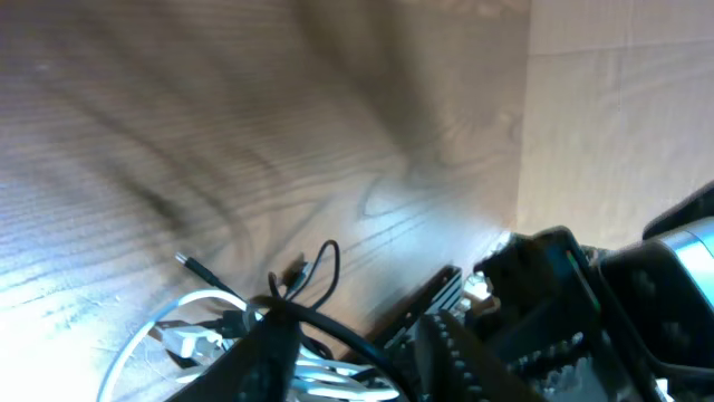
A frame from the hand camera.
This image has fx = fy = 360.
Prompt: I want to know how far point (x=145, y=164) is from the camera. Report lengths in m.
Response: The camera is separated from point (x=145, y=164) by 0.219 m.

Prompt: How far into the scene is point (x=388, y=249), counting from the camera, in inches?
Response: The estimated depth of point (x=388, y=249) from the camera is 17.8 in.

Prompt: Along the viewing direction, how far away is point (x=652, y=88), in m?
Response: In this image, the depth of point (x=652, y=88) is roughly 0.654 m.

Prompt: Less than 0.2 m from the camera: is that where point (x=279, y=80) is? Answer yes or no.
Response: no

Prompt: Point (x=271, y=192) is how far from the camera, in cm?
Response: The camera is separated from point (x=271, y=192) by 29.7 cm.

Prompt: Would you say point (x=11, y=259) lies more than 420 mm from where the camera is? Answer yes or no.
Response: no

